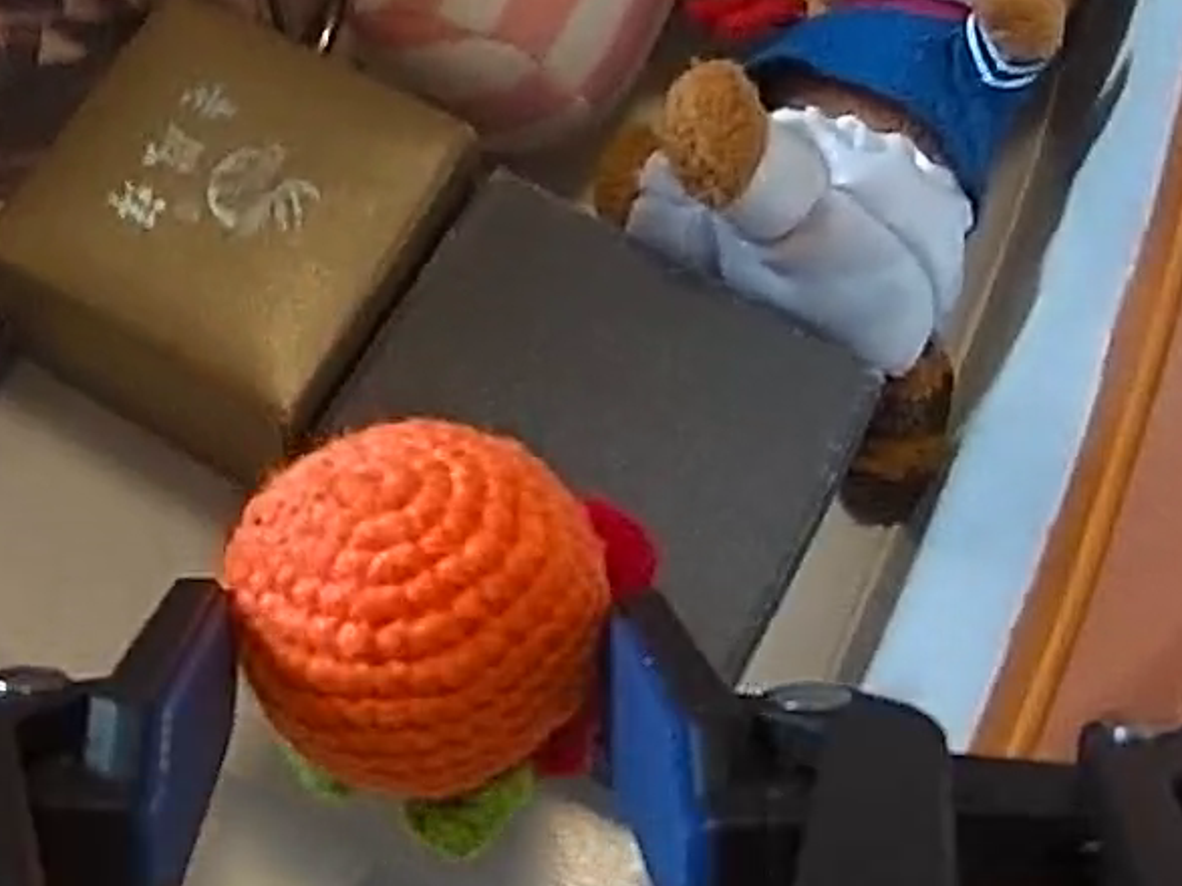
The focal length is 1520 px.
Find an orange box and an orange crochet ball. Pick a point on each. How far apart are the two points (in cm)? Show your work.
Orange box: at (1112, 439), depth ≈ 14.3 cm
Orange crochet ball: at (411, 635), depth ≈ 12.7 cm
Gap in the image plane ≈ 7.3 cm
Depth gap = 14.3 - 12.7 = 1.6 cm
Straight-line distance = sqrt(gap in the image plane^2 + depth gap^2) = sqrt(7.3^2 + 1.6^2) = 7.5 cm
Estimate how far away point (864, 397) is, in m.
0.224
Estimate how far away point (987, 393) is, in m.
0.232
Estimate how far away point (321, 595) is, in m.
0.130
